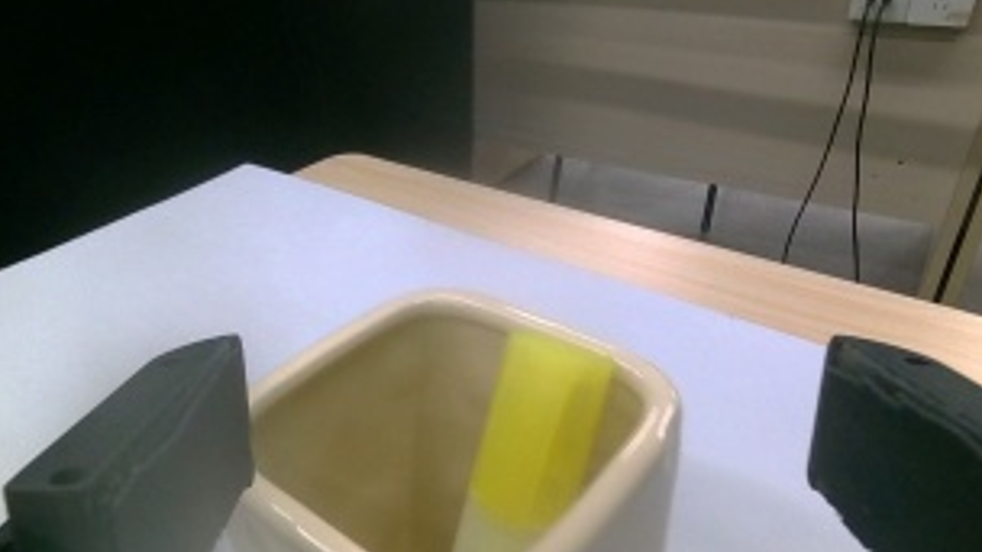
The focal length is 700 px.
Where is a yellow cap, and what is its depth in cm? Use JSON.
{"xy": [557, 372], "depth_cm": 15.0}
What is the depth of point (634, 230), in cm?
47.4
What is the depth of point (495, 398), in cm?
15.8
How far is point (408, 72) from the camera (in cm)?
117.4
